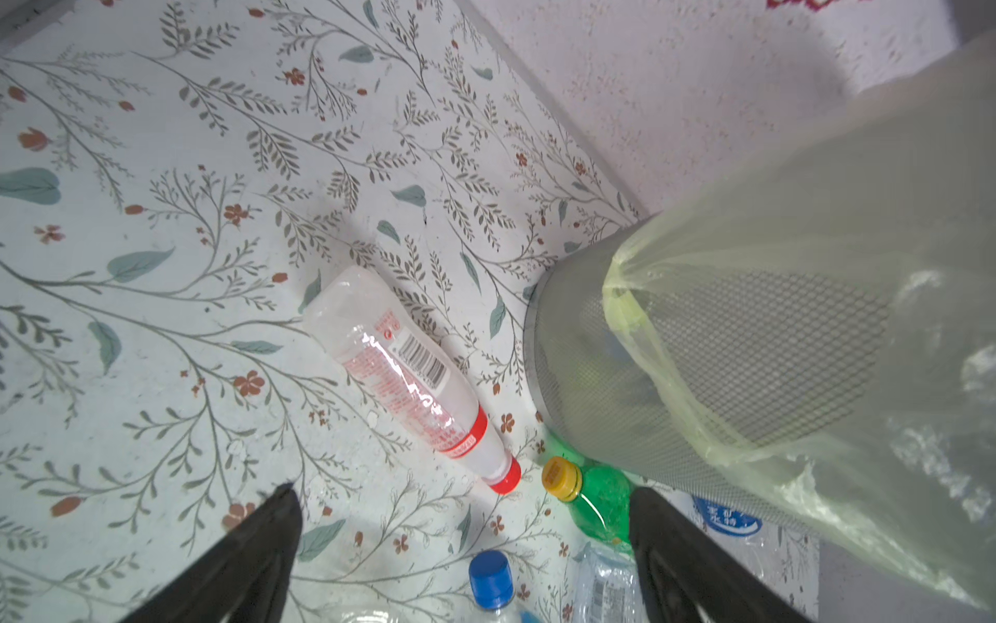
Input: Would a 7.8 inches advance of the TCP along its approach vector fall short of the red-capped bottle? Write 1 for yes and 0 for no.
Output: 0
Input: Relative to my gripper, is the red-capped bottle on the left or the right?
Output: Left
